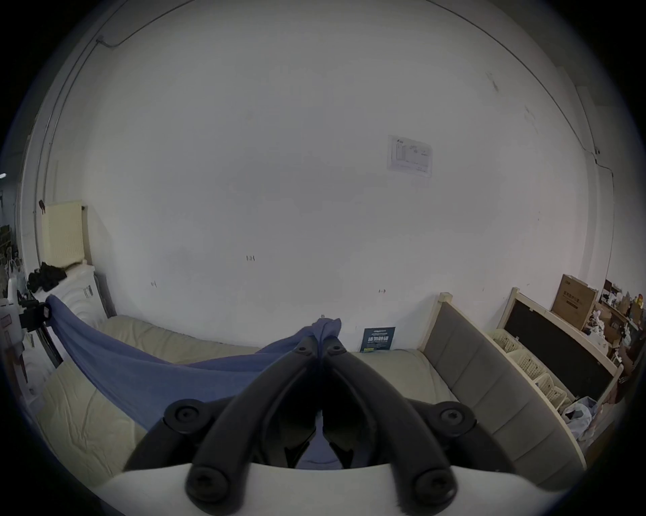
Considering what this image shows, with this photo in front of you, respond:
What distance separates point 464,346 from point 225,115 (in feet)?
4.669

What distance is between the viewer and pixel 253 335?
35.16 inches

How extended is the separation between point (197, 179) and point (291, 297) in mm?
697

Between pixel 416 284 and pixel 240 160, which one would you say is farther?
pixel 416 284

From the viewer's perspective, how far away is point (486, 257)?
2.795 feet

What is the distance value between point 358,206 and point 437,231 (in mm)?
414

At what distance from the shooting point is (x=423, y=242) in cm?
81.3

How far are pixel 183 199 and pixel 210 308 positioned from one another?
1.807 ft

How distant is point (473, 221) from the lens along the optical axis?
2.597 ft

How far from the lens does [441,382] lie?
62.6 cm

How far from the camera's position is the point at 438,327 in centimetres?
79.9

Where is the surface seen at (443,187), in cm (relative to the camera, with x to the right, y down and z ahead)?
(57.0, -33.3, 74.6)

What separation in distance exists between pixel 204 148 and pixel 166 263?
0.605 metres

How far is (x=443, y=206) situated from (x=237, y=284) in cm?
103.8

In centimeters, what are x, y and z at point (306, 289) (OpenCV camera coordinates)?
(-7.7, 14.1, 84.6)

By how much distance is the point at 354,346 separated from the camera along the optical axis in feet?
3.112

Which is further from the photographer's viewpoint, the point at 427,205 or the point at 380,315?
the point at 380,315

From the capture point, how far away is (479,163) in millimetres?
703

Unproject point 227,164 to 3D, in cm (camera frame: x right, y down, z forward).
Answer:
(-40.4, -39.9, 68.2)

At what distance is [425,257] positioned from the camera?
83.4cm

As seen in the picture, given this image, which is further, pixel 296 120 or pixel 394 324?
pixel 394 324
